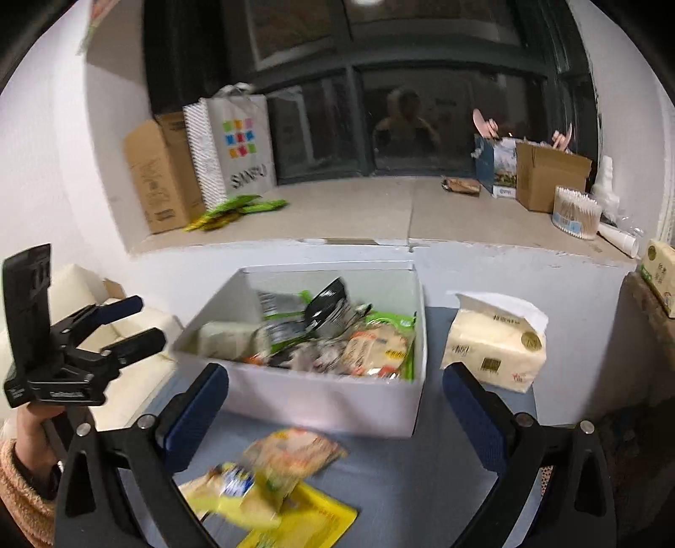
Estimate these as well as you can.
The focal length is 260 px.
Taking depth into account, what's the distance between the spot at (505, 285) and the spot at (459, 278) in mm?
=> Just about 86 mm.
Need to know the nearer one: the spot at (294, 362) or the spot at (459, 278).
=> Looks like the spot at (294, 362).
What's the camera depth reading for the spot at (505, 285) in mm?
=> Roughly 369 mm from the viewpoint.
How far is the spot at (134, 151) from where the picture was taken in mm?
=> 585 mm or so.
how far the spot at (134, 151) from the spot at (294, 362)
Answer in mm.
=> Straight line: 884 mm.
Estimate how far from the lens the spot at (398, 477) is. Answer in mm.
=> I'd estimate 222 mm.
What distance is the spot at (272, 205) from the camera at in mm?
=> Roughly 649 mm from the viewpoint.
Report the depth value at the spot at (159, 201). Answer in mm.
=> 696 mm from the camera.
